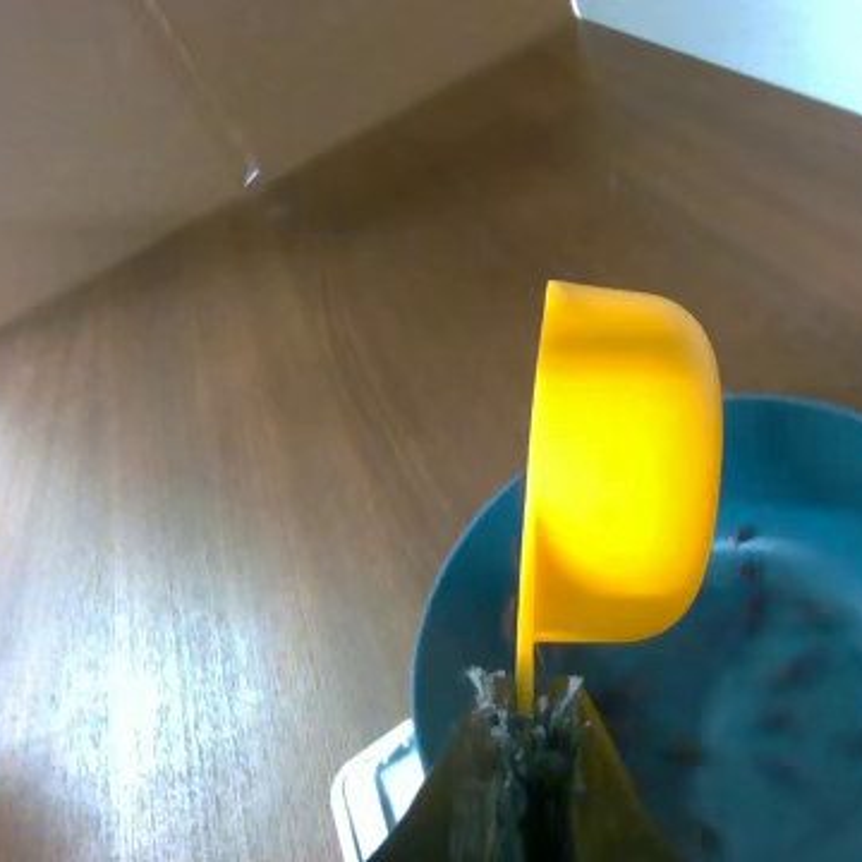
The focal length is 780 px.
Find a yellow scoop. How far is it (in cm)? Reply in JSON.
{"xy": [626, 444], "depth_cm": 10.2}
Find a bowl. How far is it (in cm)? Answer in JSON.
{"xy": [822, 714], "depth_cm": 24.8}
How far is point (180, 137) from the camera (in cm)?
81.7
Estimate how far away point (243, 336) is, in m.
0.64
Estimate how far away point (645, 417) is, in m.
0.10
